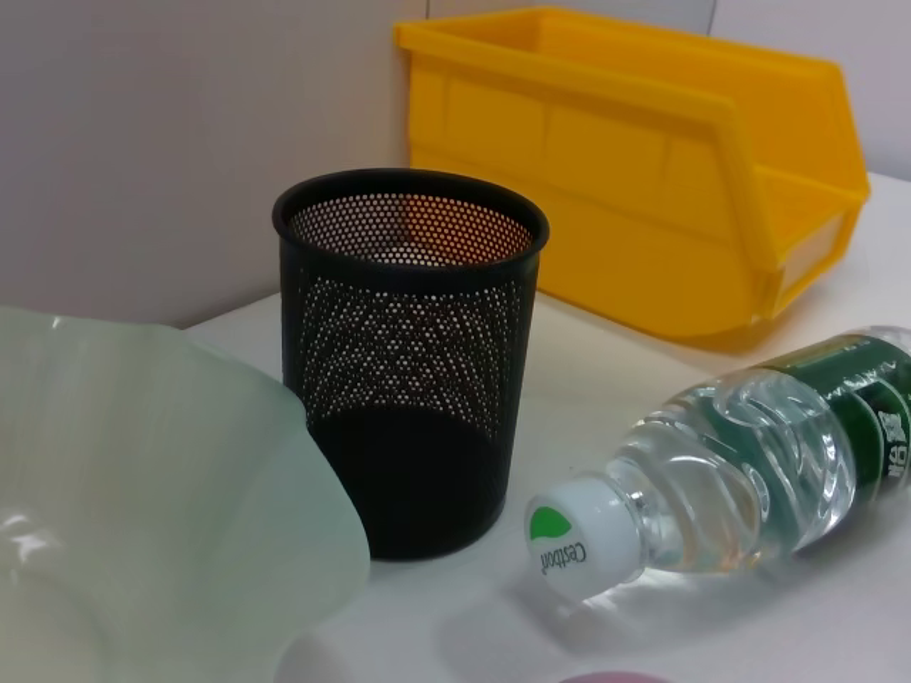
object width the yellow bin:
0.235 m
